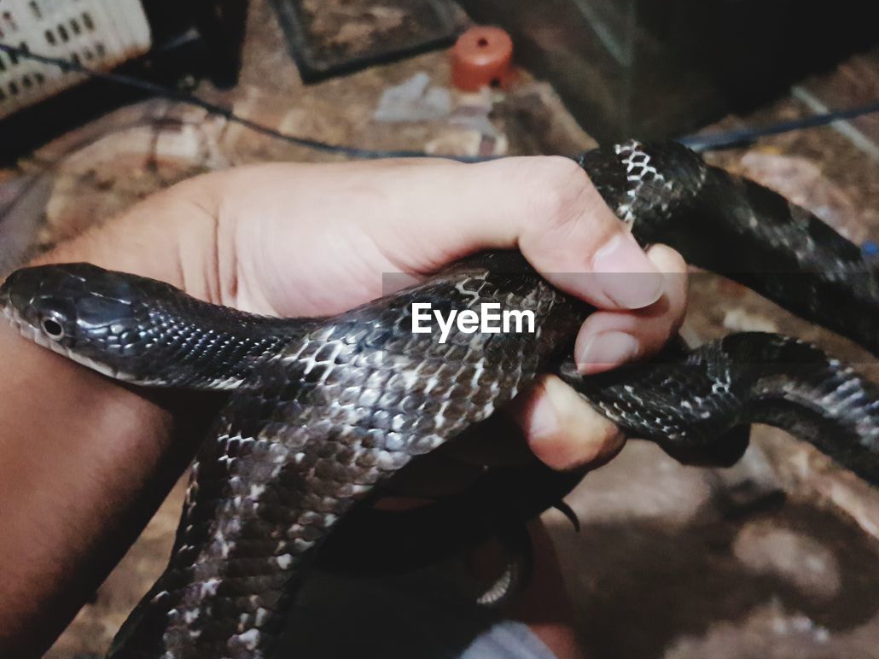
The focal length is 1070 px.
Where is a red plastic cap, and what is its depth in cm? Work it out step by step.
Pixel: (480, 59)
Endpoints: (456, 87), (503, 32)
Apparent span = √((503 − 456)² + (87 − 32)²) = 72 px
Actual span ≈ 5.5 cm
Distance = focal length × actual span ÷ apparent span = 1070 × 5.5 ÷ 72 = 81.7 cm
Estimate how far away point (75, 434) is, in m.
0.403
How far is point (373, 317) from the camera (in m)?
0.354
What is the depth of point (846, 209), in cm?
73.1
